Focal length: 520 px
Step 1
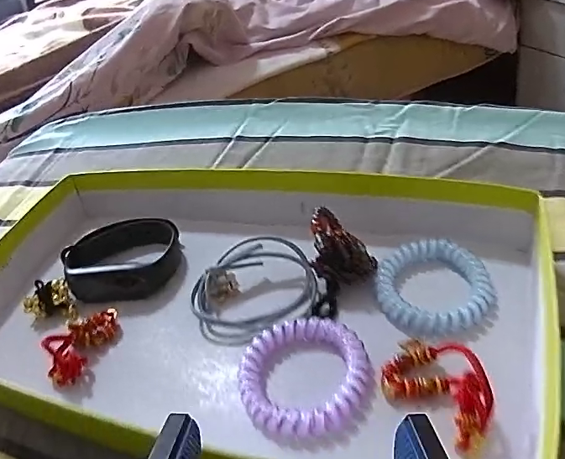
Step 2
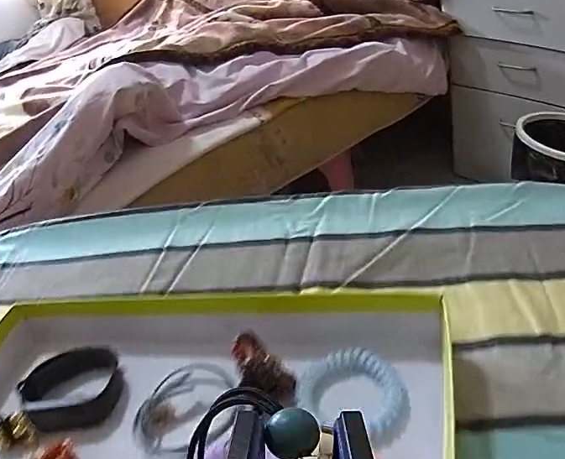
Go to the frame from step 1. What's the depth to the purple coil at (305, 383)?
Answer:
194 mm.
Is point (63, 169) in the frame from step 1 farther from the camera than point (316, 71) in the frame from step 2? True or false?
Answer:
False.
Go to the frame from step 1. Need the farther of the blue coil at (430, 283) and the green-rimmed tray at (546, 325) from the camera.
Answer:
The blue coil.
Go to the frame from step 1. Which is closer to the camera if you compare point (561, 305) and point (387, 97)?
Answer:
Point (561, 305).
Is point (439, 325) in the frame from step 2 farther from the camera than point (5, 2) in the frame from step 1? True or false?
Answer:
False.
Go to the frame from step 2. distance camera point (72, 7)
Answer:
2516 mm.
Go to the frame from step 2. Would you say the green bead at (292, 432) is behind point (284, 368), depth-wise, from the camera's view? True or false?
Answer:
False.
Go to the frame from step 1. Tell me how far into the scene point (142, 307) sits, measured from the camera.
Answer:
244 mm.
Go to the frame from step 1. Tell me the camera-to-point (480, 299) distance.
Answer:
203 mm.
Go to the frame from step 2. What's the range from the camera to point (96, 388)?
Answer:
277 mm.
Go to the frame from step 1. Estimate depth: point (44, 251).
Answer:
295 mm.
